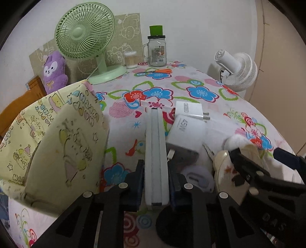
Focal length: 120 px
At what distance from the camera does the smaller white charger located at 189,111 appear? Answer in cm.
The camera is 17.7 cm from the smaller white charger located at 189,111.
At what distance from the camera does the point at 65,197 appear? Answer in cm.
The camera is 5.9 cm from the point at 65,197.
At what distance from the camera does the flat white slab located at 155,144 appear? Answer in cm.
The camera is 11.5 cm from the flat white slab located at 155,144.
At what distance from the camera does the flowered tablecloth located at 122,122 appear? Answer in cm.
The camera is 20.7 cm from the flowered tablecloth located at 122,122.
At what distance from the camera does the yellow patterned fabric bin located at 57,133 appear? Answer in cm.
The camera is 6.7 cm from the yellow patterned fabric bin located at 57,133.
